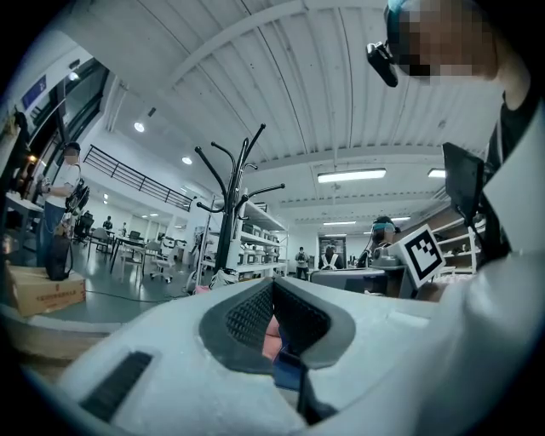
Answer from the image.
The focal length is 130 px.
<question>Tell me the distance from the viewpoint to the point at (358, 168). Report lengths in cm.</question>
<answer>218 centimeters</answer>
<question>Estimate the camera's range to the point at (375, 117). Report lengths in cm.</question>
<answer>118 centimeters</answer>
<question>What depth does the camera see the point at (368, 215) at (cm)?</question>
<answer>390 centimeters</answer>
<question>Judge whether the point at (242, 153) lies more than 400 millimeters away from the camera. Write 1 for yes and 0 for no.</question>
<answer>1</answer>
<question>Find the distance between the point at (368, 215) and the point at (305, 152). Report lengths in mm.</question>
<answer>3526 millimeters</answer>
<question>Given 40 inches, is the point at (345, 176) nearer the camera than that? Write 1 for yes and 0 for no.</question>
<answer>0</answer>
